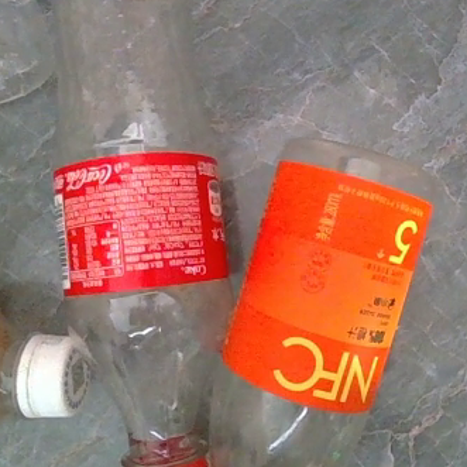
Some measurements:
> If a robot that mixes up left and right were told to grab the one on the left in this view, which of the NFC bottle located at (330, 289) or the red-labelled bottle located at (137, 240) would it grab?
the NFC bottle
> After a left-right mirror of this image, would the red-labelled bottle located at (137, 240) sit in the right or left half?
right
